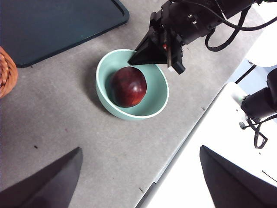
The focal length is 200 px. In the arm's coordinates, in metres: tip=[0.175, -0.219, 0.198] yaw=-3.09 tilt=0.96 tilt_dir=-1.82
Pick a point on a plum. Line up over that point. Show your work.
Plum: pixel (127, 86)
Spot straight below the gripper: (91, 190)
Offset right in the picture ≈ 0.027 m
Offset up in the picture ≈ 0.137 m
Picture right, in the arm's axes = (cos(yaw), sin(yaw)) = (cos(-3.09), sin(-3.09)) = (-0.999, -0.052)
Picture up, in the arm's axes = (-sin(yaw), cos(yaw)) = (0.052, -0.999)
Move = offset right * picture right + offset up * picture up = 0.027 * (-0.999, -0.052) + 0.137 * (0.052, -0.999) = (-0.020, -0.138) m
Target = tip + move = (0.175, -0.219) + (-0.020, -0.138) = (0.155, -0.357) m
Distance to move = sqrt((-0.020)^2 + (-0.138)^2) = 0.139 m
Lined up before moving (within 0.02 m)? 0.139 >= 0.02, so no
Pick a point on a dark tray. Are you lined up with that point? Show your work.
Dark tray: pixel (52, 30)
Spot straight below the gripper: (91, 190)
Offset right in the picture ≈ -0.100 m
Offset up in the picture ≈ 0.242 m
Picture right, in the arm's axes = (cos(yaw), sin(yaw)) = (cos(-3.09), sin(-3.09)) = (-0.999, -0.052)
Picture up, in the arm's axes = (-sin(yaw), cos(yaw)) = (0.052, -0.999)
Move = offset right * picture right + offset up * picture up = -0.100 * (-0.999, -0.052) + 0.242 * (0.052, -0.999) = (0.112, -0.237) m
Target = tip + move = (0.175, -0.219) + (0.112, -0.237) = (0.287, -0.456) m
Distance to move = sqrt(0.112^2 + (-0.237)^2) = 0.262 m
Lined up (within 0.02 m)? 0.262 >= 0.02, so no
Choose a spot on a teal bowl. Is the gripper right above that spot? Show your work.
Teal bowl: pixel (157, 93)
Spot straight below the gripper: (91, 190)
Offset right in the picture ≈ 0.087 m
Offset up in the picture ≈ 0.155 m
Picture right, in the arm's axes = (cos(yaw), sin(yaw)) = (cos(-3.09), sin(-3.09)) = (-0.999, -0.052)
Picture up, in the arm's axes = (-sin(yaw), cos(yaw)) = (0.052, -0.999)
Move = offset right * picture right + offset up * picture up = 0.087 * (-0.999, -0.052) + 0.155 * (0.052, -0.999) = (-0.079, -0.159) m
Target = tip + move = (0.175, -0.219) + (-0.079, -0.159) = (0.096, -0.378) m
Distance to move = sqrt((-0.079)^2 + (-0.159)^2) = 0.178 m
Lined up (within 0.02 m)? 0.178 >= 0.02, so no
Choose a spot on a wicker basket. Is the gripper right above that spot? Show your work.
Wicker basket: pixel (5, 71)
Spot straight below the gripper: (91, 190)
Offset right in the picture ≈ -0.120 m
Offset up in the picture ≈ 0.106 m
Picture right, in the arm's axes = (cos(yaw), sin(yaw)) = (cos(-3.09), sin(-3.09)) = (-0.999, -0.052)
Picture up, in the arm's axes = (-sin(yaw), cos(yaw)) = (0.052, -0.999)
Move = offset right * picture right + offset up * picture up = -0.120 * (-0.999, -0.052) + 0.106 * (0.052, -0.999) = (0.125, -0.100) m
Target = tip + move = (0.175, -0.219) + (0.125, -0.100) = (0.300, -0.319) m
Distance to move = sqrt(0.125^2 + (-0.100)^2) = 0.160 m
Lined up (within 0.02 m)? 0.160 >= 0.02, so no
